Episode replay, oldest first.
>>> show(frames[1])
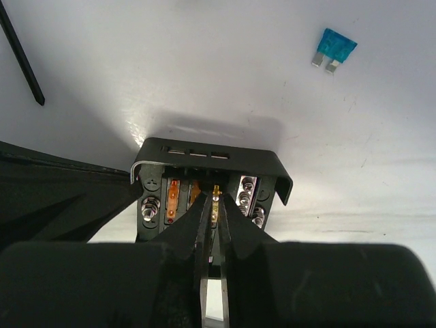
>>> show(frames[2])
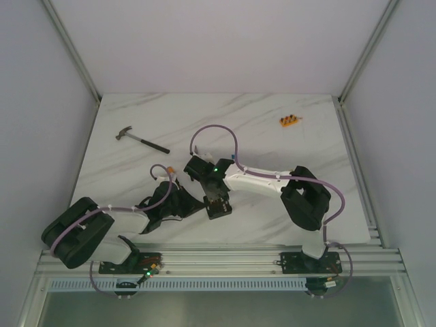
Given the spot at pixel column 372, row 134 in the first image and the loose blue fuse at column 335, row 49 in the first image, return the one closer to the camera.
The loose blue fuse at column 335, row 49 in the first image
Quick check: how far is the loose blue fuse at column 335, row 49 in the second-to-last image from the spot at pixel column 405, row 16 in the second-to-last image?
39 mm
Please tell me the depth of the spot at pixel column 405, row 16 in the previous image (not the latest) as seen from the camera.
139 mm
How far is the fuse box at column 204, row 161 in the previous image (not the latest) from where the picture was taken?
145 mm
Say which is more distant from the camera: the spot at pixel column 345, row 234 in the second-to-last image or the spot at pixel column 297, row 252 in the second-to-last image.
The spot at pixel column 345, row 234 in the second-to-last image
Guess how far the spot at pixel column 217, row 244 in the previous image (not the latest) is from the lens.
173 mm
